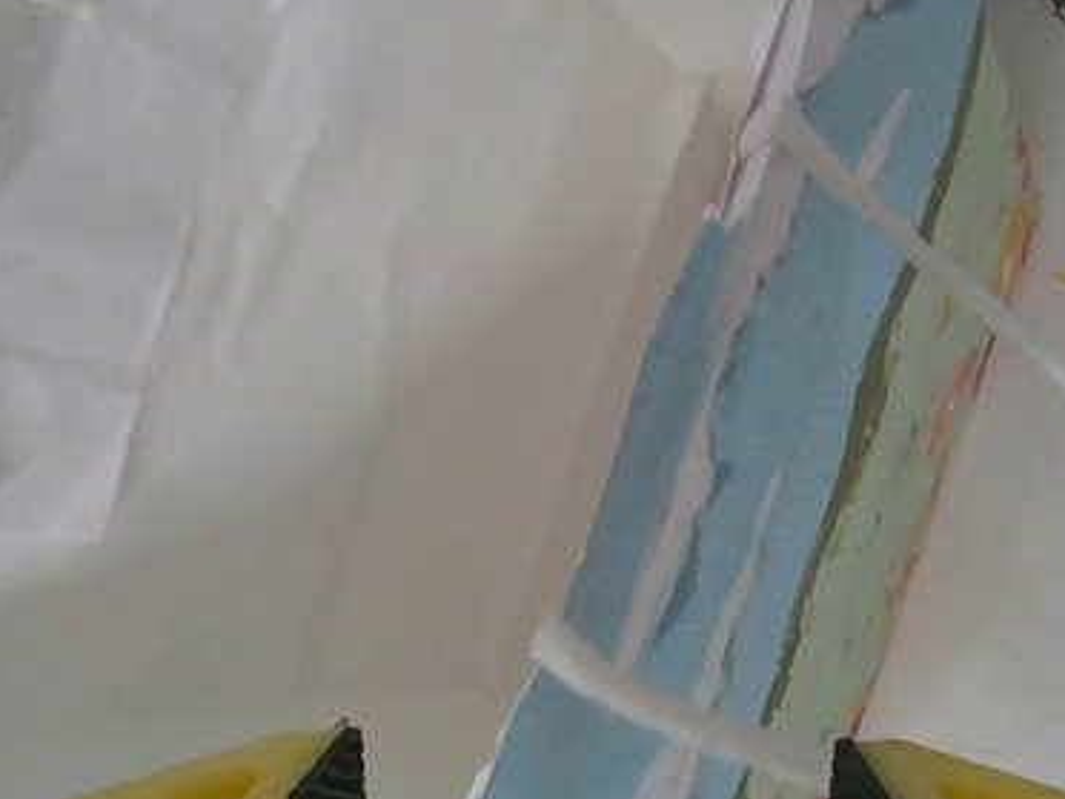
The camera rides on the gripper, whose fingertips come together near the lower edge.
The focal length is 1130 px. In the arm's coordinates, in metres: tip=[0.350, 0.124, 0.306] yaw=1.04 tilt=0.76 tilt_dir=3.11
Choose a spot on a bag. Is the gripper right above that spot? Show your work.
Bag: at (393, 370)
Spot straight below the gripper: (976, 645)
Offset right in the picture ≈ -0.125 m
Offset up in the picture ≈ 0.073 m
Picture right, in the arm's axes = (cos(yaw), sin(yaw)) = (cos(1.04), sin(1.04)) = (0.506, 0.862)
Picture up, in the arm's axes = (-sin(yaw), cos(yaw)) = (-0.862, 0.506)
Move = offset right × picture right + offset up × picture up = -0.125 × (0.506, 0.862) + 0.073 × (-0.862, 0.506) = (-0.126, -0.071) m
Goal = tip + move = (0.350, 0.124) + (-0.126, -0.071) = (0.224, 0.053) m
Distance to move = √((-0.126)² + (-0.071)²) = 0.145 m
Lined up (within 0.02 m)? 0.145 ≥ 0.02, so no
